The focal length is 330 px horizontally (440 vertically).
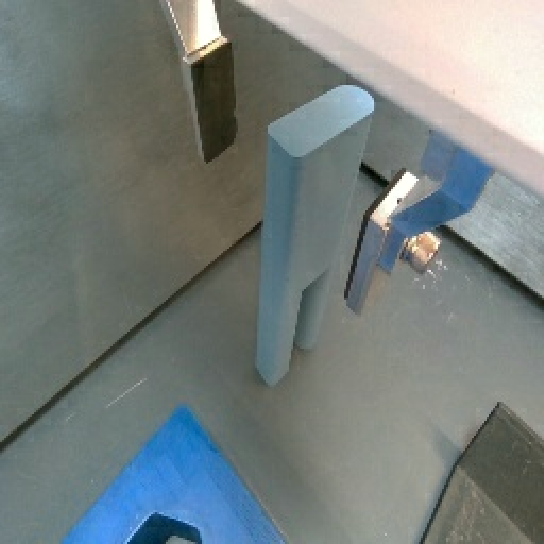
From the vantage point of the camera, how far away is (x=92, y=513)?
0.152 m

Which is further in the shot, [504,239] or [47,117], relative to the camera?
[504,239]

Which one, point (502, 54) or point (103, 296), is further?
point (103, 296)

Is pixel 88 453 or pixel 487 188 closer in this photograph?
pixel 88 453

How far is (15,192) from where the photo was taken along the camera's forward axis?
0.675 feet

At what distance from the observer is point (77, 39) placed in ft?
0.729

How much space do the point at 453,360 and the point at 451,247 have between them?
9.5 cm

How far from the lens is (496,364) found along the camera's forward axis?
0.842ft

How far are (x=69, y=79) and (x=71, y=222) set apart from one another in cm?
7.2

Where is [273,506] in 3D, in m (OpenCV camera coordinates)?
(0.005, 0.108, 0.202)

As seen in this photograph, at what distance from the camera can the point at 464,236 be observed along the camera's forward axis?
30.6cm

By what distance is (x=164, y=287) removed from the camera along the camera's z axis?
0.259 metres

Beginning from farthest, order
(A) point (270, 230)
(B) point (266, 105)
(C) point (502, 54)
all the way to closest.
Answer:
1. (B) point (266, 105)
2. (A) point (270, 230)
3. (C) point (502, 54)

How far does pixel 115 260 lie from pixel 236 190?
11.0cm

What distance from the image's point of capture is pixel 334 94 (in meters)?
0.146

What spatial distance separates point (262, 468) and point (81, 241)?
0.548ft

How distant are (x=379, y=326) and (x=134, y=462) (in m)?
0.193

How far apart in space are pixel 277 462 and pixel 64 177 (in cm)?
20.0

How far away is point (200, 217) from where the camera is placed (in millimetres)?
274

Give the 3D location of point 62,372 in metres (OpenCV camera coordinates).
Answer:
(-0.137, 0.051, 0.223)

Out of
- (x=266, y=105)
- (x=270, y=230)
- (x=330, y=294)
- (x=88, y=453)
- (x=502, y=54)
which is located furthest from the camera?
(x=266, y=105)

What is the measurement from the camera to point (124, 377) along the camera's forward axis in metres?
0.237

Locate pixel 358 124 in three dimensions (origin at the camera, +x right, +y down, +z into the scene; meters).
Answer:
(0.039, -0.046, 0.138)
